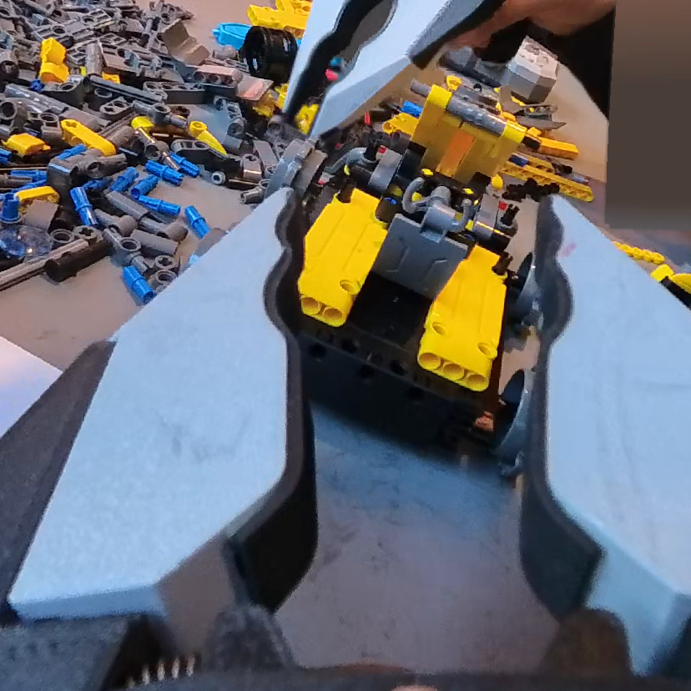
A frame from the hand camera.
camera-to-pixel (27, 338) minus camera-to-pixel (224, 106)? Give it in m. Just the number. -0.126
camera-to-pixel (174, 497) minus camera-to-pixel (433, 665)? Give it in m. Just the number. -0.105
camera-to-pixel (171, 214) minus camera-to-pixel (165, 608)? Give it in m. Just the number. 0.200
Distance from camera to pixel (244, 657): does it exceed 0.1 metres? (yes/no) No.
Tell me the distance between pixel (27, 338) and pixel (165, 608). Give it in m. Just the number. 0.164
